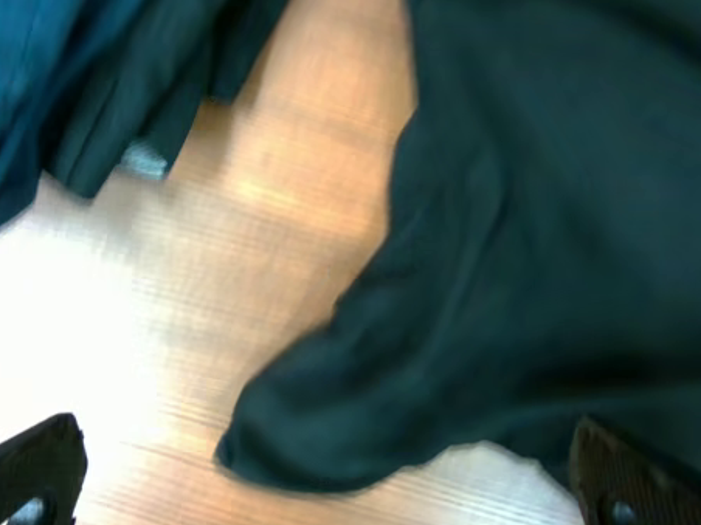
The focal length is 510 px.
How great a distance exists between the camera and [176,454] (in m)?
0.292

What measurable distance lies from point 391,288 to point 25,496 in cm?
21.0

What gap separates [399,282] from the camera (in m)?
0.272

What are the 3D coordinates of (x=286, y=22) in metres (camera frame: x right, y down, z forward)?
(-0.032, -0.119, 0.247)

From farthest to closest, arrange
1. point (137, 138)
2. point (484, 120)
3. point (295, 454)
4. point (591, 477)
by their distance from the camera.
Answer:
1. point (295, 454)
2. point (484, 120)
3. point (137, 138)
4. point (591, 477)

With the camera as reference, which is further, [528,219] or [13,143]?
[528,219]

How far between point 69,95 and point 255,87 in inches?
3.58

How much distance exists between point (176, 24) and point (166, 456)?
0.768 feet

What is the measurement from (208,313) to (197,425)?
2.71 inches

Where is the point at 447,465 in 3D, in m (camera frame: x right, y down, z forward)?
(0.059, 0.124, 0.310)

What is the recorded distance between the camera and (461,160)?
0.854 ft

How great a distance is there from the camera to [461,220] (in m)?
0.268

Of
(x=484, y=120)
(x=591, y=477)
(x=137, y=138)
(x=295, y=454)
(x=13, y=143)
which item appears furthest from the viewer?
(x=295, y=454)

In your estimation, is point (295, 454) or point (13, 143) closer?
point (13, 143)

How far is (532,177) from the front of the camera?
0.877ft

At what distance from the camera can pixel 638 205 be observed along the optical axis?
0.906 feet

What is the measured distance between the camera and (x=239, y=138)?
0.841 ft

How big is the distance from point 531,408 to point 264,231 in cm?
18.2

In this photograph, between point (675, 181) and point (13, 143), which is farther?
point (675, 181)

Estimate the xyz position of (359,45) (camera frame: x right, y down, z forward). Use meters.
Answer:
(0.004, -0.109, 0.252)

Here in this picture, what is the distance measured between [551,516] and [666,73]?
27.0 centimetres

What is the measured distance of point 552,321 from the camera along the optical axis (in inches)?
11.26

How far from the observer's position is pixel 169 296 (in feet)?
0.890
